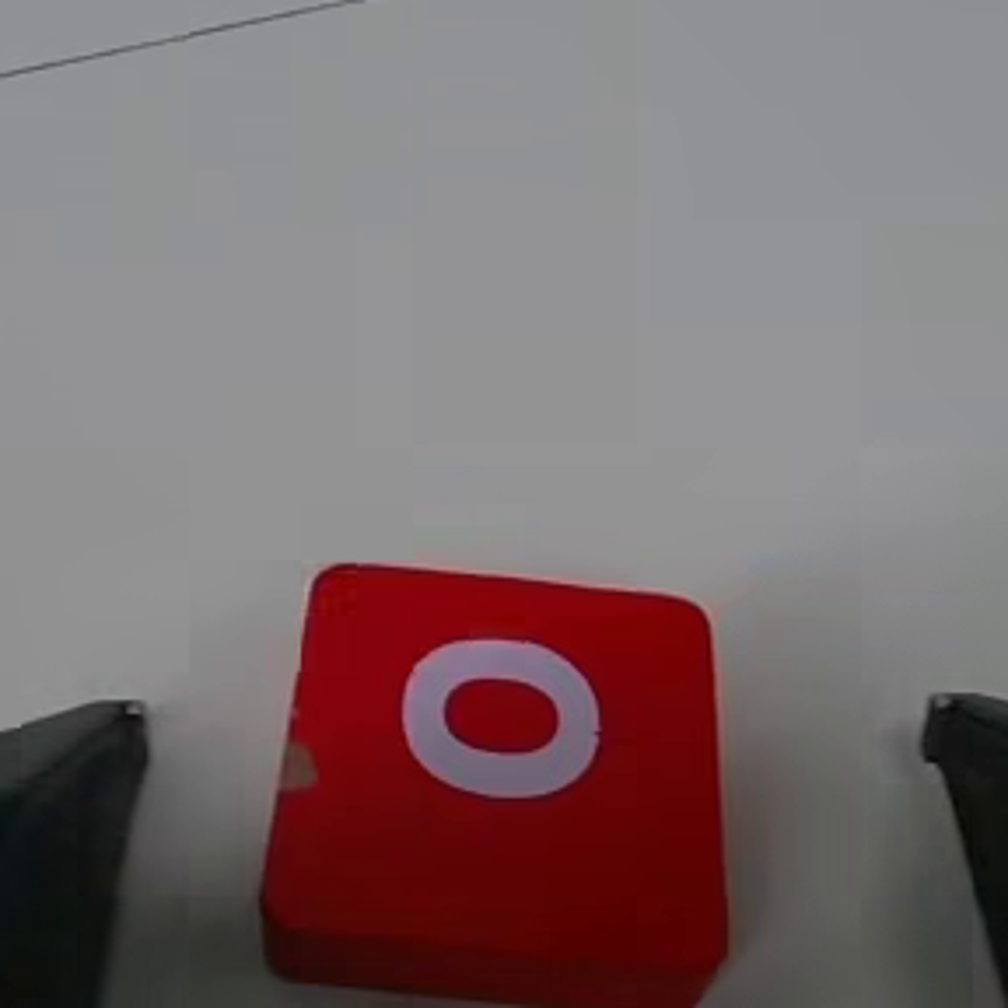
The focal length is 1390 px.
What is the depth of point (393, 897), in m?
0.09
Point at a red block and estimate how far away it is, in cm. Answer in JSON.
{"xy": [502, 792], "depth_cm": 9.3}
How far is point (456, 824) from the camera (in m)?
0.09
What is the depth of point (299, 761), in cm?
9.4
